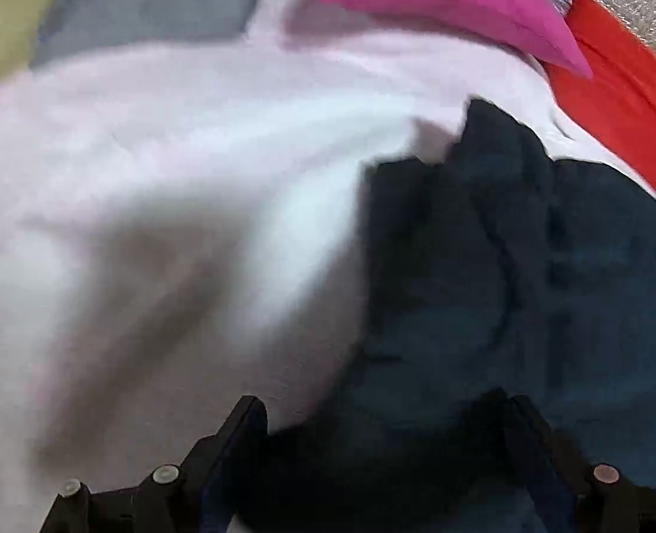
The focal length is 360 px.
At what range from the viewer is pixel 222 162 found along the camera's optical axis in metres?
0.214

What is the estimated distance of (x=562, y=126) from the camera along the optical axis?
45.4 cm

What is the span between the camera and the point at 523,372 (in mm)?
113

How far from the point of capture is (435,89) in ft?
1.244

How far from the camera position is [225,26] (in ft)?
1.078

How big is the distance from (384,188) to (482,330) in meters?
0.099

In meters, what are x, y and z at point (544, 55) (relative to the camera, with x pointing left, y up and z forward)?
(-0.274, 0.298, 0.365)

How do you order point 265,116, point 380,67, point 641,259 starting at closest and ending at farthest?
1. point 641,259
2. point 265,116
3. point 380,67

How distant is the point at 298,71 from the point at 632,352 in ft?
1.138

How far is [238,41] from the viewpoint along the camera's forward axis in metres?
0.342

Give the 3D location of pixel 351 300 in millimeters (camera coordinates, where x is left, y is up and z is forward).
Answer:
(-11, -17, 178)

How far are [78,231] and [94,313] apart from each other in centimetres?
5.5

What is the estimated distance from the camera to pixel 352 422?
107mm

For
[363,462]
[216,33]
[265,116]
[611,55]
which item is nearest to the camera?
[363,462]

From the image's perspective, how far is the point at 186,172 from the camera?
0.668 ft

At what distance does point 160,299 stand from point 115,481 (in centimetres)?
8.2

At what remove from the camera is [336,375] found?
0.155 m

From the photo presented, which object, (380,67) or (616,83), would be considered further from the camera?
(616,83)

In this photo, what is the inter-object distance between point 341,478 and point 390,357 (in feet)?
0.141

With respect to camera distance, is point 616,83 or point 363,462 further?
point 616,83

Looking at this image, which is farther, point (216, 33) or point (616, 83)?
point (616, 83)

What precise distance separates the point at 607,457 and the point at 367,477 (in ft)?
0.322

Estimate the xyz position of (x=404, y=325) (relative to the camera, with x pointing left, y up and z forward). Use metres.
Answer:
(-0.026, -0.020, 0.119)
